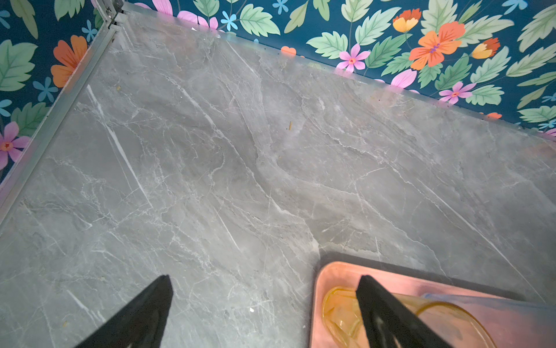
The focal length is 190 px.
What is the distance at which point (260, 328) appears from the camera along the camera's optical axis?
23.9cm

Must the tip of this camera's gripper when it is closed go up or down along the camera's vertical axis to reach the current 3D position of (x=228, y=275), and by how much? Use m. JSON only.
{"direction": "down", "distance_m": 0.069}

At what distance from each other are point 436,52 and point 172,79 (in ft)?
1.574

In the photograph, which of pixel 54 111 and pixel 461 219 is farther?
pixel 461 219

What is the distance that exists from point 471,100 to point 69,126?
0.762 metres

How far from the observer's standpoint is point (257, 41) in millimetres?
400

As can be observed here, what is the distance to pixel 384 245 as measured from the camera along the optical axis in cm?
29.9

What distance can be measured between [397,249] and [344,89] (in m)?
0.282

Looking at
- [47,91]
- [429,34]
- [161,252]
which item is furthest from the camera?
[429,34]

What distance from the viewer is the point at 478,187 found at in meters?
0.368

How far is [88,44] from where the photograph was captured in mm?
367

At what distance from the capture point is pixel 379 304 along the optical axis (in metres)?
0.076

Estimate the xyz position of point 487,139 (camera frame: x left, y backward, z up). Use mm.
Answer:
(-467, -411, 72)

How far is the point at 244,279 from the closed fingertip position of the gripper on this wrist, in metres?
0.177

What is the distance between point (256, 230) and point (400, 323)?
21.6cm

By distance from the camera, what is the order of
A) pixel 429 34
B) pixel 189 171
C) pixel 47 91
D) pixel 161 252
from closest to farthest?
pixel 161 252 < pixel 189 171 < pixel 47 91 < pixel 429 34

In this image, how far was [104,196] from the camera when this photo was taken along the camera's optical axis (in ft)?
0.830

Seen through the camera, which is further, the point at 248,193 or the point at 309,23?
the point at 309,23

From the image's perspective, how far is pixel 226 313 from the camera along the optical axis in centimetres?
23.8

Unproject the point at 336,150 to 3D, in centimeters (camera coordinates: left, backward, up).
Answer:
(-12.0, -33.7, 4.2)

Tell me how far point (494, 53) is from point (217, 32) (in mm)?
509

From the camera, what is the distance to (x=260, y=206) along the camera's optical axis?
284 millimetres

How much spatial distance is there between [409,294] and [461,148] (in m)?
0.302

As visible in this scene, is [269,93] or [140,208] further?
[269,93]

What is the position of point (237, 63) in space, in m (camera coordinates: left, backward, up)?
(0.054, -0.356, 0.191)

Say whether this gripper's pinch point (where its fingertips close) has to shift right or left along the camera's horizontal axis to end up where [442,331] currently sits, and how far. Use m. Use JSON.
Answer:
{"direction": "right", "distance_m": 0.125}

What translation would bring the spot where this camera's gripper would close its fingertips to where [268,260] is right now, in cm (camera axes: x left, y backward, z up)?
(-0.3, -17.0, -5.6)
